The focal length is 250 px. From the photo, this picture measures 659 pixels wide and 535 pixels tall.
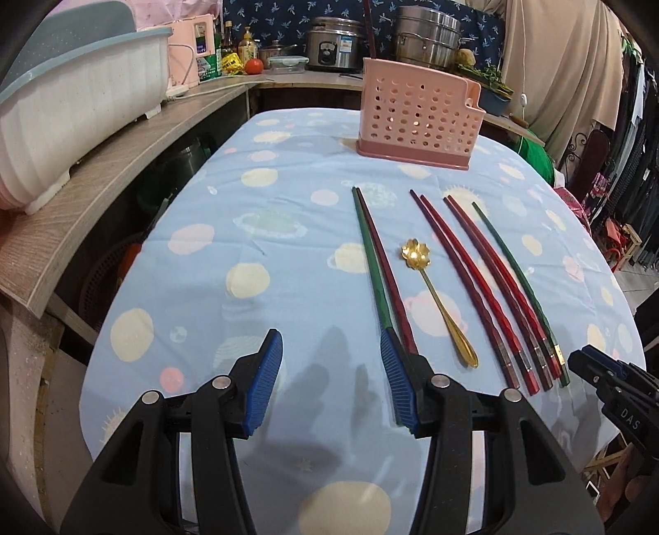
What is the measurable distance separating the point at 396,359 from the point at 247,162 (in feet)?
1.035

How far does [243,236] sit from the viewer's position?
222mm

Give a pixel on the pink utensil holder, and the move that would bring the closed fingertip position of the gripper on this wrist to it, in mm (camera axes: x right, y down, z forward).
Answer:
[416, 115], offset (119, -243, 159)

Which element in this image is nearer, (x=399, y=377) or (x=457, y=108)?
(x=399, y=377)

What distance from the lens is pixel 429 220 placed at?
0.820 ft

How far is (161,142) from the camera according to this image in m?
0.240

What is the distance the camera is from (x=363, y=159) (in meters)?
0.330

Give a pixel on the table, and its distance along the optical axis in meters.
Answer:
[288,231], 0.229 meters

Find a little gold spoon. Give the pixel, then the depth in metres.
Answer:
(436,300), 0.188 metres

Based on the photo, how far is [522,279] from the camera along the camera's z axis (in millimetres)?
203

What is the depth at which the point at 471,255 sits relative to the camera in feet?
0.732

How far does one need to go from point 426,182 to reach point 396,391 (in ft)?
0.921

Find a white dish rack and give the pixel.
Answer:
(78, 107)

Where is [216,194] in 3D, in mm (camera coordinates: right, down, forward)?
(-131, -83, 264)

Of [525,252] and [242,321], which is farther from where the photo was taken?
[525,252]

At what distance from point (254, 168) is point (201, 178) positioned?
7.3 centimetres

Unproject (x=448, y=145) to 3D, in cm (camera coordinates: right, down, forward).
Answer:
(17.7, -18.2, 31.9)

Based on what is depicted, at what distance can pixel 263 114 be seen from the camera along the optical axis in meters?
0.487

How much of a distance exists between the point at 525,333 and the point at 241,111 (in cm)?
83.6

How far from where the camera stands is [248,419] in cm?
6.5

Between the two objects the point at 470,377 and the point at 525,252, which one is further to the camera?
the point at 525,252
